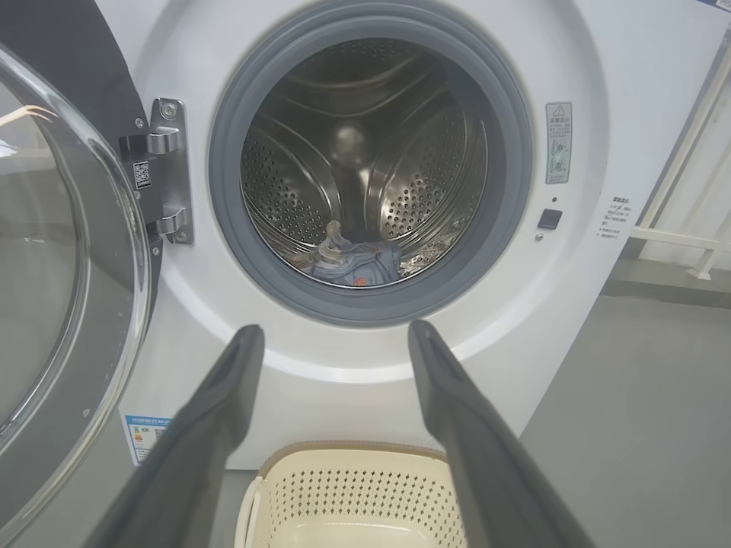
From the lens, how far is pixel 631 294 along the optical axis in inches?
58.04

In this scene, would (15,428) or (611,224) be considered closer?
(15,428)

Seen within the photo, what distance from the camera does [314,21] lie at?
30.6 centimetres

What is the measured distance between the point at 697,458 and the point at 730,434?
19.0 cm

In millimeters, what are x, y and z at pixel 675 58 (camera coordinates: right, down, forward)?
(263, -183, 319)

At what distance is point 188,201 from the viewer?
352 mm

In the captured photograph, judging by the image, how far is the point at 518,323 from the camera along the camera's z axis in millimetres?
462

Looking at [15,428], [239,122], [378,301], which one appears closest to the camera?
[15,428]

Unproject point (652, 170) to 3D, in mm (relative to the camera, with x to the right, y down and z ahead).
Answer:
(278, -101, 367)

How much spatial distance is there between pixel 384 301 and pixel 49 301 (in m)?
0.34

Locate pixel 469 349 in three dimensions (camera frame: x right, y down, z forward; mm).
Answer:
(133, 98, 476)

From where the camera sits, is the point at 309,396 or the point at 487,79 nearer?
the point at 487,79

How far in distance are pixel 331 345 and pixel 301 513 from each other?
0.27 meters

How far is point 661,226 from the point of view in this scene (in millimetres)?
1431

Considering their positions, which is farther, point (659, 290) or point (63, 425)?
point (659, 290)

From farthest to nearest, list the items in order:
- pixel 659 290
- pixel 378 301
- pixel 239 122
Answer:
pixel 659 290
pixel 378 301
pixel 239 122

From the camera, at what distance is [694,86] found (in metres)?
0.33

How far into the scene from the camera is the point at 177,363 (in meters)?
0.45

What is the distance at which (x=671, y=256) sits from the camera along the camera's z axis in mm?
1473

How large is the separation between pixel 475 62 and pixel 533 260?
0.22m

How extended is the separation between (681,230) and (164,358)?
1769mm

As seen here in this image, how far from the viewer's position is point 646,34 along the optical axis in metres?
0.31

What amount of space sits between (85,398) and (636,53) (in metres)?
0.53
